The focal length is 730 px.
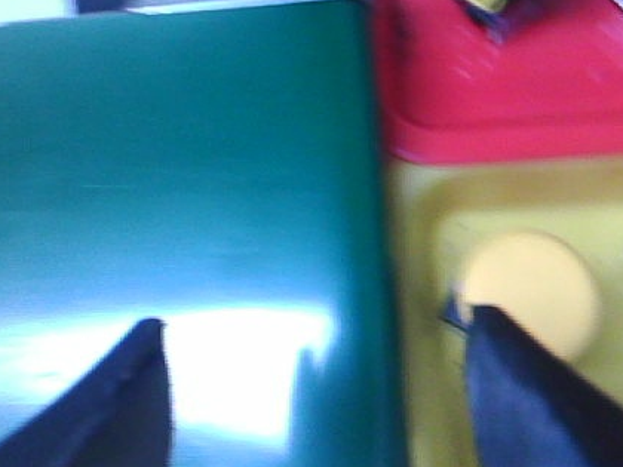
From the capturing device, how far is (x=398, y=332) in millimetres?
226

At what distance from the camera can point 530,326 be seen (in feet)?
0.689

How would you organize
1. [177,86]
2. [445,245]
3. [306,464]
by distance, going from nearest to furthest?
1. [306,464]
2. [177,86]
3. [445,245]

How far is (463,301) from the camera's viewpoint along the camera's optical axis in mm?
218

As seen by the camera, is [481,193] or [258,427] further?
[481,193]

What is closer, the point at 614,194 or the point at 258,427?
the point at 258,427

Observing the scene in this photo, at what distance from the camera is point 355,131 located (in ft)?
0.760

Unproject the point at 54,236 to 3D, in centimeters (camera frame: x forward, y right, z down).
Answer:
(23.5, -8.2, 0.1)

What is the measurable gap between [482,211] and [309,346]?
10.6 cm

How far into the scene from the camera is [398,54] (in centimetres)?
30.5

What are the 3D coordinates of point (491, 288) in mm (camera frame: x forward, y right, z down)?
(213, 52, 16)

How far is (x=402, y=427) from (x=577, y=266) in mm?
69

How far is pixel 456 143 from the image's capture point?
0.878ft

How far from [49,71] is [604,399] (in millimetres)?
211

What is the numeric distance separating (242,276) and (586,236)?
0.467 feet

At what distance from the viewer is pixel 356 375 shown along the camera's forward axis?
0.220m

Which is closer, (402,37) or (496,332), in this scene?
(496,332)

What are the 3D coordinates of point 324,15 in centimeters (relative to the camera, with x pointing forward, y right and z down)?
(23.7, 0.4, -7.2)

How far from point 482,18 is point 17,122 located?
17.7 cm

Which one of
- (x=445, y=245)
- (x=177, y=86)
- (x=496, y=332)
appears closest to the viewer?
(x=496, y=332)

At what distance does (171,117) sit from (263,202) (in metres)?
0.042

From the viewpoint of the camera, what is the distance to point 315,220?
0.748 ft

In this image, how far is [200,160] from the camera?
0.767 feet
